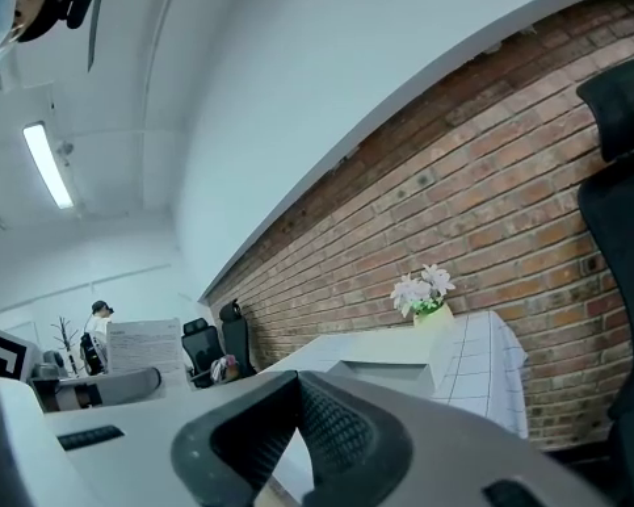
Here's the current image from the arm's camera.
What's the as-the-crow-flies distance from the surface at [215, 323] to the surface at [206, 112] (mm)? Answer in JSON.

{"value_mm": 2692}

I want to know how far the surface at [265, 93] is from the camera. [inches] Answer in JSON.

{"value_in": 32.4}

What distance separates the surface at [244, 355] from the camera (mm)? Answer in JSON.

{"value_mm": 1352}

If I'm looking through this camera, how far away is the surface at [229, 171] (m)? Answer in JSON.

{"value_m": 1.185}

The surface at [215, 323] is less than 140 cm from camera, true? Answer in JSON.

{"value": false}

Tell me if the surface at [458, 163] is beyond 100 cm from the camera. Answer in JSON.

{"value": false}

